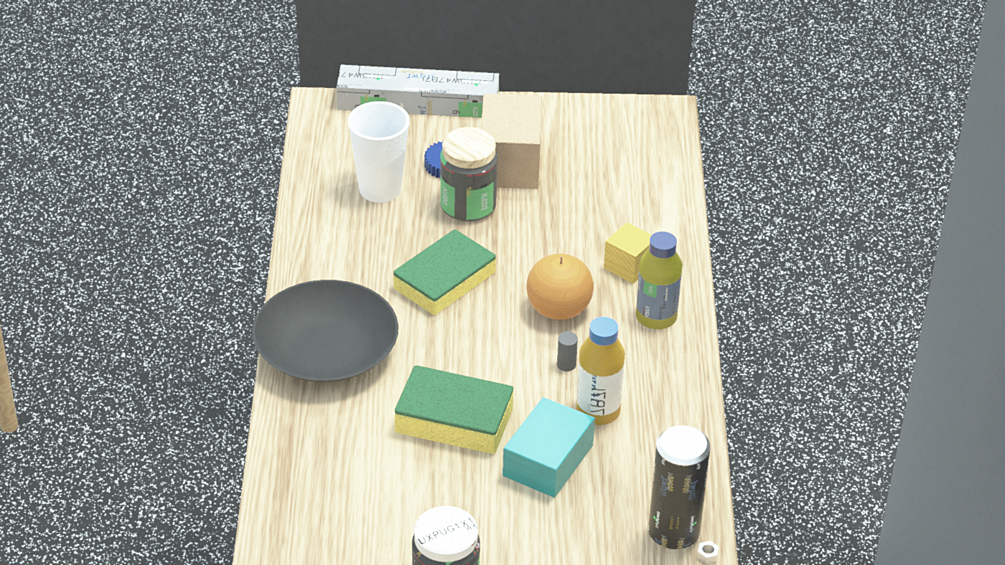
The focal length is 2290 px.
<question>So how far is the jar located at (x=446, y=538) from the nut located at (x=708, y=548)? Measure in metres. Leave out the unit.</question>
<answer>0.30</answer>
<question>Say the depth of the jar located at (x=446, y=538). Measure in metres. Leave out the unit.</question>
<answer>2.16</answer>
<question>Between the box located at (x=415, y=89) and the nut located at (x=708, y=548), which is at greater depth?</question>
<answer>box</answer>
